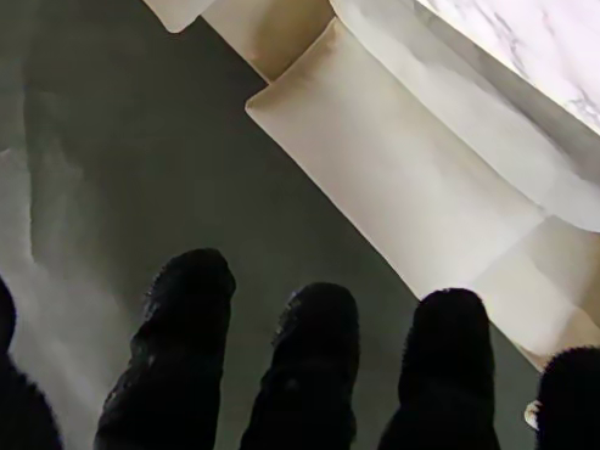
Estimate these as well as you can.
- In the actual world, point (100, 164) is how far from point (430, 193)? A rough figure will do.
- 36 cm
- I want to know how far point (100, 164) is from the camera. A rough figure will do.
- 73 cm
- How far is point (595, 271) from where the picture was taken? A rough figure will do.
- 64 cm
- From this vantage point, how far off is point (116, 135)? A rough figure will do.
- 73 cm
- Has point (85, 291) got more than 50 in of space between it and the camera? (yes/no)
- no
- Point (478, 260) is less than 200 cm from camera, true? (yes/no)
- yes
